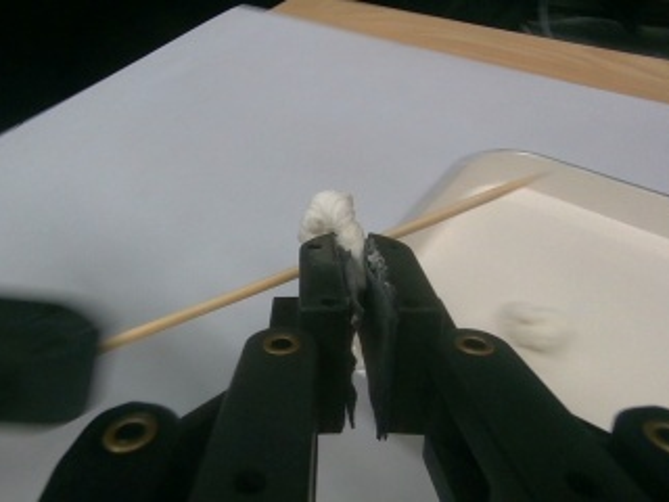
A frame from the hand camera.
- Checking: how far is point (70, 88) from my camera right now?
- Approx. 45.9 centimetres.
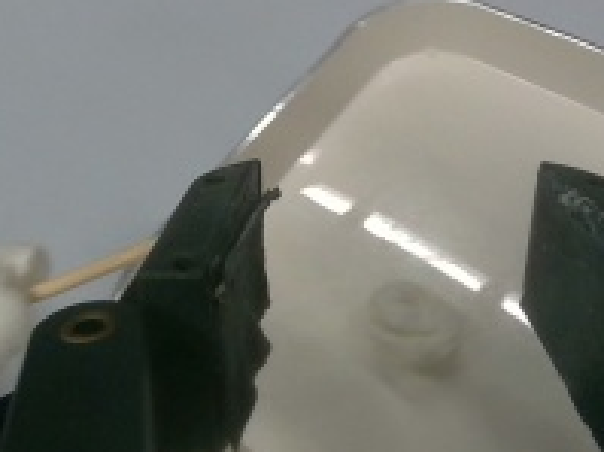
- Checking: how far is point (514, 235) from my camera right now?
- Approx. 17.8 centimetres.
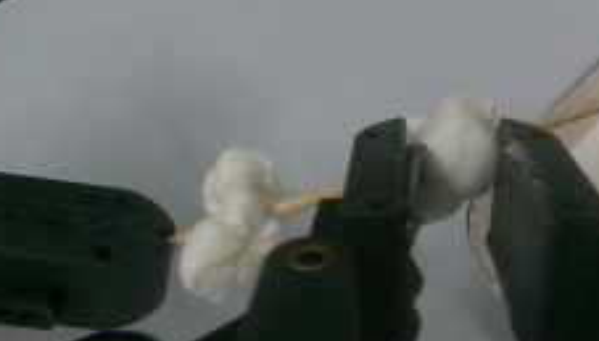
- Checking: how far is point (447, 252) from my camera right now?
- Approx. 18.2 centimetres.
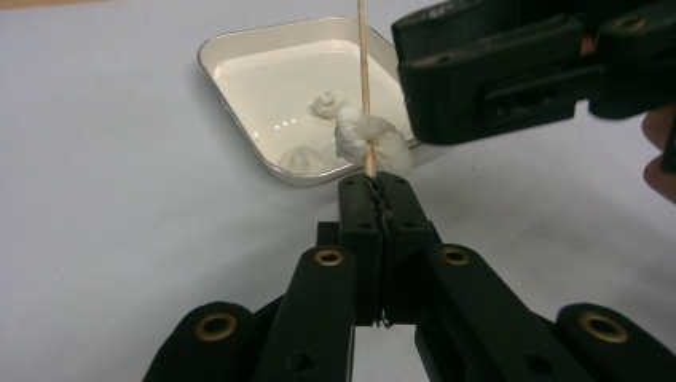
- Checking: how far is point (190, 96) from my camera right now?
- Approx. 24.3 centimetres.
